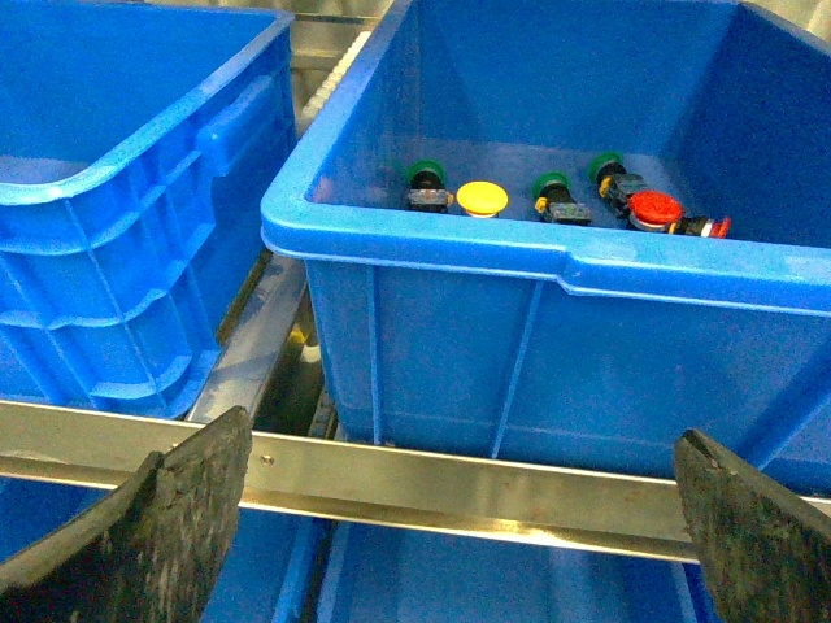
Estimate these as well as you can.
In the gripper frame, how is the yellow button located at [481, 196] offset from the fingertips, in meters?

In the end effector's own frame, reaching the yellow button located at [481, 196] takes a move of 0.049 m to the right, 0.065 m down and 0.369 m forward.

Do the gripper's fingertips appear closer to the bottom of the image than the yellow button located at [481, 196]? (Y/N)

Y.

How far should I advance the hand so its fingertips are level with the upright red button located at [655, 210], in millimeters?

The upright red button located at [655, 210]: 379 mm.

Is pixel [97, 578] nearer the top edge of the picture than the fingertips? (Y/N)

N.

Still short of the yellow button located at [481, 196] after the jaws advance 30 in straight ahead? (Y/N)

N

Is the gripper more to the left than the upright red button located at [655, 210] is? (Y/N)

Y

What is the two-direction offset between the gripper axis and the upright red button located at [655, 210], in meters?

To line the gripper up with the upright red button located at [655, 210] in its own frame, it should move 0.210 m to the right and 0.081 m down.

